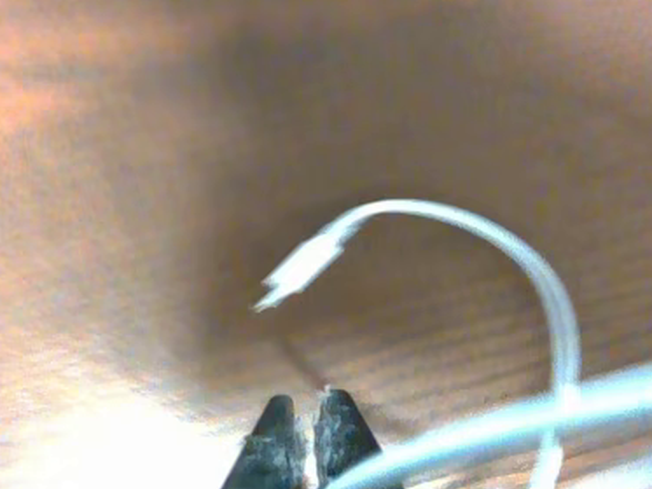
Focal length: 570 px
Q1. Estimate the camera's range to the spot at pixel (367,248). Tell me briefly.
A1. The z-distance from the camera to the spot at pixel (367,248) is 162 mm.

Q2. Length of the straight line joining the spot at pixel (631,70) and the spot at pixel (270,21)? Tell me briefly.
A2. Between the spot at pixel (631,70) and the spot at pixel (270,21), the distance is 109 mm.

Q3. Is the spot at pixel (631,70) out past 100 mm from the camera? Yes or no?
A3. yes

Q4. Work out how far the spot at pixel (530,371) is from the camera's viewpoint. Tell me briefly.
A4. In this image, the depth of the spot at pixel (530,371) is roughly 159 mm.

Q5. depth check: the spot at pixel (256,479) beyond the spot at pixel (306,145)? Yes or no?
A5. no

